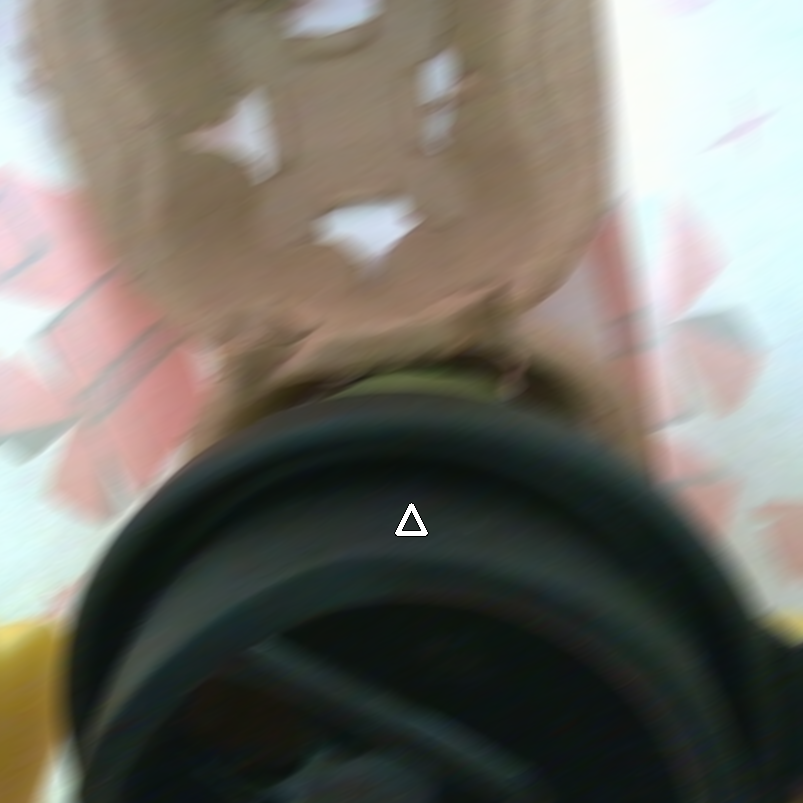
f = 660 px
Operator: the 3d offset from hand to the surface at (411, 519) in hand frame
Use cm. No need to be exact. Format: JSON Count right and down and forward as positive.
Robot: {"right_cm": 0, "down_cm": -3, "forward_cm": -1}
